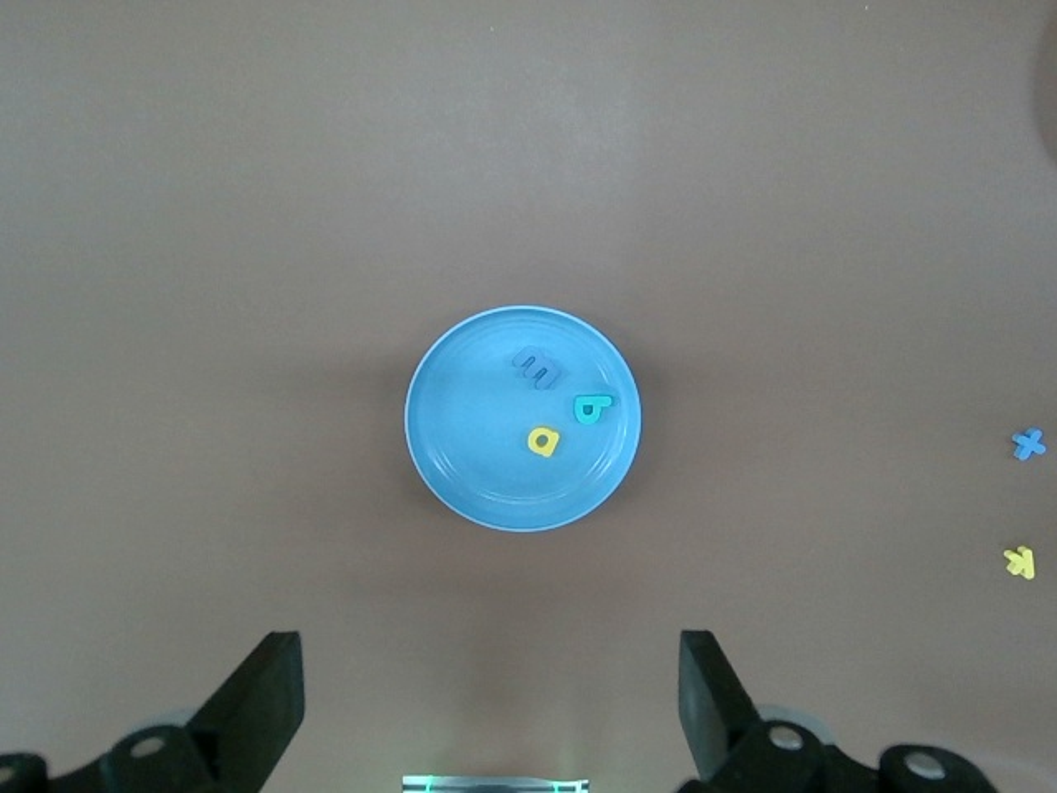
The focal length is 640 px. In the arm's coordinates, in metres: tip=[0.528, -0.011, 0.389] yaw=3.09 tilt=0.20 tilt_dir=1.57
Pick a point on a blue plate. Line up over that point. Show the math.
Blue plate: pixel (479, 470)
Going straight down, the gripper lands at: (515, 344)
Gap right in the picture ≈ -0.034 m
Gap up in the picture ≈ -0.109 m
Picture right, in the arm's axes = (cos(yaw), sin(yaw)) = (cos(3.09), sin(3.09)) = (-0.999, 0.052)
Picture up, in the arm's axes = (-sin(yaw), cos(yaw)) = (-0.052, -0.999)
Move = gap right × picture right + gap up × picture up = -0.034 × (-0.999, 0.052) + (-0.109) × (-0.052, -0.999) = (0.040, 0.107) m
Goal = tip + move = (0.528, -0.011) + (0.040, 0.107) = (0.568, 0.096) m
Distance to move = √(0.040² + 0.107²) = 0.114 m
Lined up before the move (within 0.02 m)? 0.114 ≥ 0.02, so no
